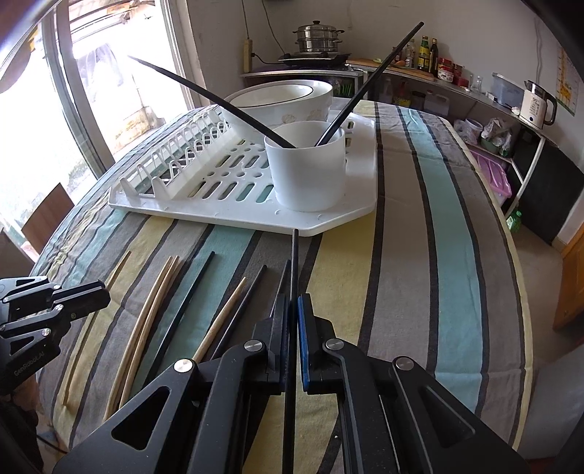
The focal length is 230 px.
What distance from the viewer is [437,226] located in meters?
0.184

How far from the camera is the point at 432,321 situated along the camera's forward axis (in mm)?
131

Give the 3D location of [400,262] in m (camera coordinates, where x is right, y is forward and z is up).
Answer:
(0.089, 0.166, -0.014)

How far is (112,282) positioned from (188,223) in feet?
0.352

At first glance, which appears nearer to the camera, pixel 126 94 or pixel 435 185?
pixel 435 185

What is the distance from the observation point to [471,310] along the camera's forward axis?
129mm

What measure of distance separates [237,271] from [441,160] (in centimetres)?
30.4

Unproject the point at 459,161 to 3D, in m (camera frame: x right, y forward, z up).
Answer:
(0.255, 0.251, 0.126)

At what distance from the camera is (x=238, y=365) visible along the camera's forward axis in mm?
67

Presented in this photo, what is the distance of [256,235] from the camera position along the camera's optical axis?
0.198 m

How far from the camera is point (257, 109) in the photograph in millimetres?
212

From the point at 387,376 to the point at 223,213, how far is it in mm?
187

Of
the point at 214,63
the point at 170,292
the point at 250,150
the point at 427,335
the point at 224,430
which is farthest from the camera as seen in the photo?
the point at 214,63

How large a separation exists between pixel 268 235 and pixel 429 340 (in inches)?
6.12

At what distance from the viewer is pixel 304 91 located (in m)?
0.264

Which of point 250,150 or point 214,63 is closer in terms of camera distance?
point 250,150

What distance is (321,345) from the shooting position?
0.268 feet

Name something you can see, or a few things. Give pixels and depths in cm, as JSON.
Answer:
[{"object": "black chopstick", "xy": [294, 263], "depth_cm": 14.5}, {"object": "white cup", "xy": [308, 168], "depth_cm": 16.0}, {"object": "striped cloth", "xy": [438, 233], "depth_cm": 17.8}, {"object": "white dish rack", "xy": [233, 213], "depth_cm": 20.3}]
